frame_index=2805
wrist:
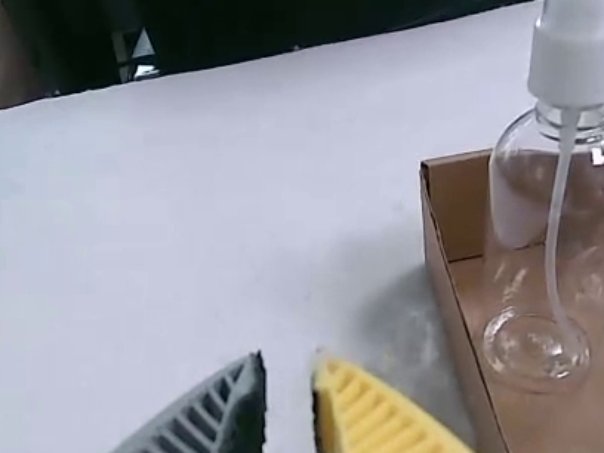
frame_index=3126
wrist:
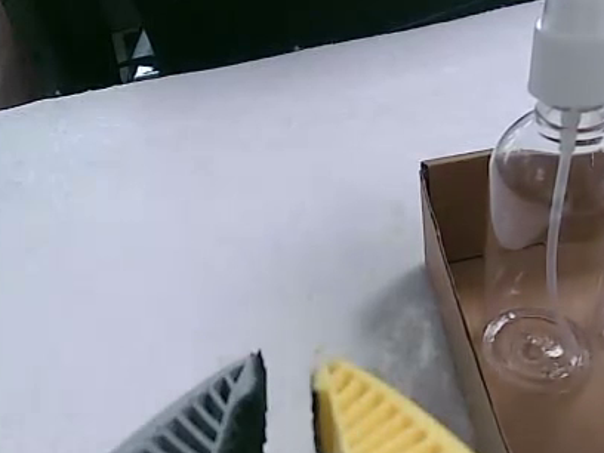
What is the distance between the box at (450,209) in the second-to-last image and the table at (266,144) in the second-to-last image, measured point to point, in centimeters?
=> 17.8 centimetres.
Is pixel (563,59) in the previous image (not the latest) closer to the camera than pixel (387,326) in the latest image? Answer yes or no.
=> Yes.
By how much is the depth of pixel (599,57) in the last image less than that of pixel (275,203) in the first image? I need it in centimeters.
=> 23.1 centimetres.
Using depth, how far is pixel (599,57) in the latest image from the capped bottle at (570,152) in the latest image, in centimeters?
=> 3.6 centimetres.
